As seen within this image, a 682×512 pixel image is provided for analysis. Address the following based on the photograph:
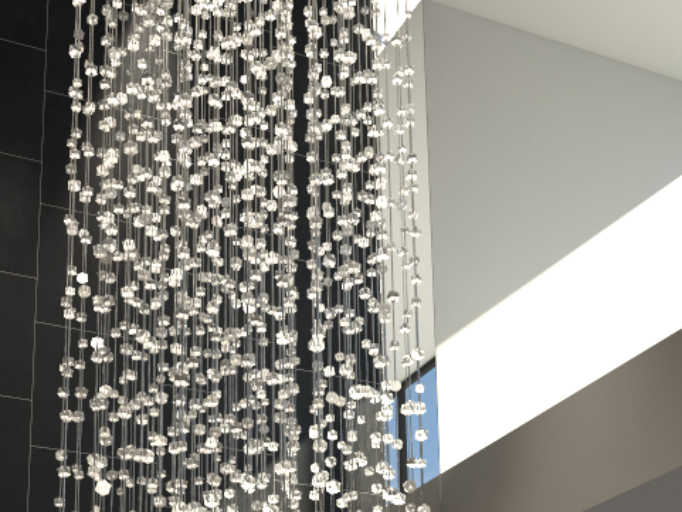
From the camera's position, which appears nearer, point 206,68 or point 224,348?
point 224,348

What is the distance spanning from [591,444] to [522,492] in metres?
0.47

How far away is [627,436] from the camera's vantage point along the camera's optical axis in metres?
4.68

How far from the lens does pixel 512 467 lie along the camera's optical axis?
5319 millimetres

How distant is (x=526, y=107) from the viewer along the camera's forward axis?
23.5 ft

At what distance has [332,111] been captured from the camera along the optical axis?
653 cm

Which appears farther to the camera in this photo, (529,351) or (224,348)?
(529,351)

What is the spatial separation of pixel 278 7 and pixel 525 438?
1955mm

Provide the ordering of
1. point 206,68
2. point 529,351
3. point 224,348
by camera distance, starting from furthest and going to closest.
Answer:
1. point 529,351
2. point 206,68
3. point 224,348

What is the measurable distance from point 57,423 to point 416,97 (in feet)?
8.97

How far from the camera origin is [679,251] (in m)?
7.24

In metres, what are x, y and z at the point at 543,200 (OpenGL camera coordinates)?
(1.07, 0.26, -6.93)

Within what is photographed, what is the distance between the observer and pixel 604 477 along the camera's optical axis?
4.74 meters

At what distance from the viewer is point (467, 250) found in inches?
257

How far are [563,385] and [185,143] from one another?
3062 mm

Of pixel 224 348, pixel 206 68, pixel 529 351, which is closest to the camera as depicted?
pixel 224 348

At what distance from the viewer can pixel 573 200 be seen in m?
7.03

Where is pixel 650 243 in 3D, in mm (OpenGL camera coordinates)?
(1692, 40, -7162)

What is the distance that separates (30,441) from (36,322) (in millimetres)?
537

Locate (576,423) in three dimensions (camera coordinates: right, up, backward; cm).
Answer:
(95, -66, -499)

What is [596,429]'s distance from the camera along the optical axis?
16.0 ft

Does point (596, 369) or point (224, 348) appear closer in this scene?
point (224, 348)

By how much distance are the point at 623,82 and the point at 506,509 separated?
10.4 ft
